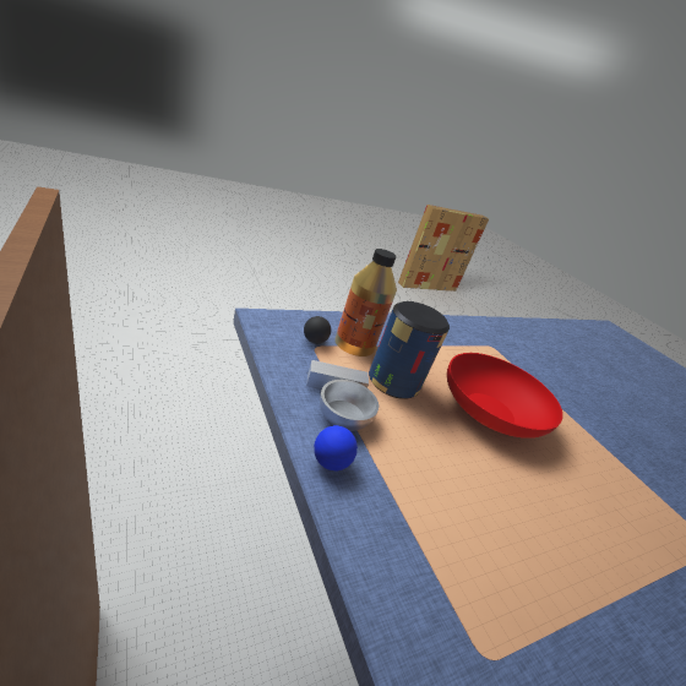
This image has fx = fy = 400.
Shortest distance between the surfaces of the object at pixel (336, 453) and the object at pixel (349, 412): 2.0 cm
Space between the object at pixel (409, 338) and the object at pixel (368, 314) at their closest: 2.5 cm
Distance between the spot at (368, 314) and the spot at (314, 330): 7.8 cm
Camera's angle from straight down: 59°
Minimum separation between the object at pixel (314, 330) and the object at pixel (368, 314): 1.4 cm
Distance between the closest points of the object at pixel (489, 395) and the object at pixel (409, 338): 2.6 cm
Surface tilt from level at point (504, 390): 30°
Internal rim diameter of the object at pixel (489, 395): 15.1 cm
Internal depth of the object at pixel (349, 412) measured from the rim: 2.4 cm
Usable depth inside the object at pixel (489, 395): 4.2 cm
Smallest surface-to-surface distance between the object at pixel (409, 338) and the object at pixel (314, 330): 7.3 cm
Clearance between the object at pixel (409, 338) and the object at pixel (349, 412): 4.1 cm
